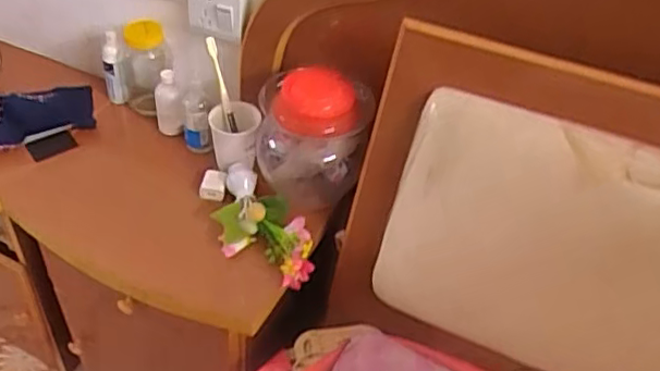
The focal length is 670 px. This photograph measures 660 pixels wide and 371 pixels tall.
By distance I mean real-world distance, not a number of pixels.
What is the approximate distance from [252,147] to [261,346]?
31.9 cm

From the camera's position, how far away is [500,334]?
0.81 m

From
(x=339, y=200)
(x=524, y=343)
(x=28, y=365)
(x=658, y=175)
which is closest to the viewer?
(x=658, y=175)

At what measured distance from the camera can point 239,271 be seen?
817 millimetres

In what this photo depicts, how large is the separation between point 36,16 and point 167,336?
0.58 meters

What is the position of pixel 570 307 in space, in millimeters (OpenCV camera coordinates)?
(265, 137, 770)

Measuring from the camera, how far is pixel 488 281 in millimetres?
795

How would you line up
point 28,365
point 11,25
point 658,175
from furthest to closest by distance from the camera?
point 28,365 → point 11,25 → point 658,175

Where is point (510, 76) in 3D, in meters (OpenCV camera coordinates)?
(0.180, -0.109, 0.706)

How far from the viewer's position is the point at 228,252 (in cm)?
82.7

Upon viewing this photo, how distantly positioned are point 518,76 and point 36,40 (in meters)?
0.72

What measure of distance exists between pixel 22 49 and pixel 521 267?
81.3 cm

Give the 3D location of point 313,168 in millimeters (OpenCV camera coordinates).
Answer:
(-23, -22, 874)

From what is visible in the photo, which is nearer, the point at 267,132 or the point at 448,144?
the point at 448,144

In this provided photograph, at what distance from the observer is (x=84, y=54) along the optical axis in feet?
3.32

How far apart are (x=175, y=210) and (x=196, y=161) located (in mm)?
94

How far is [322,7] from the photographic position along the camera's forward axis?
0.84 meters

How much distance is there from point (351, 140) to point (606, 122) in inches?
11.12

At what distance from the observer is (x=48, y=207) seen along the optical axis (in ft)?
2.82

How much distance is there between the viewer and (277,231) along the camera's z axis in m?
0.84

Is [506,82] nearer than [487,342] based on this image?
Yes

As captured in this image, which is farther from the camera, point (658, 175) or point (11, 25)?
point (11, 25)

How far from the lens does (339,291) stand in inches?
34.66
